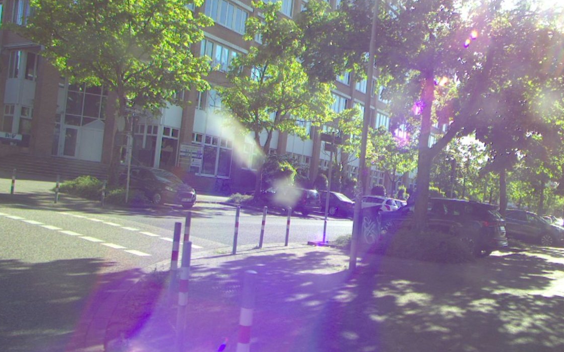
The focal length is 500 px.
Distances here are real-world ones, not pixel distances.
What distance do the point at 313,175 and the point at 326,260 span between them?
40313mm

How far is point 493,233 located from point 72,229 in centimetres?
1024

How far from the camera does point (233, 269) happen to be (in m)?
8.05

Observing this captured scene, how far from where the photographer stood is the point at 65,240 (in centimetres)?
930

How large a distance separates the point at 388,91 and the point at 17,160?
25673 millimetres

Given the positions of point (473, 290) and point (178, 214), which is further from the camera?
point (178, 214)

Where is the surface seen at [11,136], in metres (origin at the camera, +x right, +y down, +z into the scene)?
(-15.52, -2.14, 31.32)

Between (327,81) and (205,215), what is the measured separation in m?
11.1

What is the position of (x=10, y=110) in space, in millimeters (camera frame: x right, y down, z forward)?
(-17782, -4145, 35864)

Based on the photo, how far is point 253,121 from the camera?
28706 millimetres

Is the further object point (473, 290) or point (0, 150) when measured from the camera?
point (0, 150)

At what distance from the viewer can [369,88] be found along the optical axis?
9057 millimetres

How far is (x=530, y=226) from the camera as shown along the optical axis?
23.3m

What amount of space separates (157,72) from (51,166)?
42.5ft

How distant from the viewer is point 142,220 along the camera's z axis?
572 inches

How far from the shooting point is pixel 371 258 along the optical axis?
1078cm

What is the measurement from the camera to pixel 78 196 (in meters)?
19.8

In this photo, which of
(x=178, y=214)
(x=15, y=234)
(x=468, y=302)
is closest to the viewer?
(x=468, y=302)

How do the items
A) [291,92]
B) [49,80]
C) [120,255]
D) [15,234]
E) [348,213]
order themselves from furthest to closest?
[49,80]
[348,213]
[291,92]
[15,234]
[120,255]

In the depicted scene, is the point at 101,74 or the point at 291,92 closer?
the point at 101,74

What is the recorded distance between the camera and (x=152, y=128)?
36.6 meters

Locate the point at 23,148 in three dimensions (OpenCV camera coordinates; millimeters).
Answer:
(-16725, -1667, 35250)

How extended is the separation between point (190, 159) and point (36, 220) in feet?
85.7
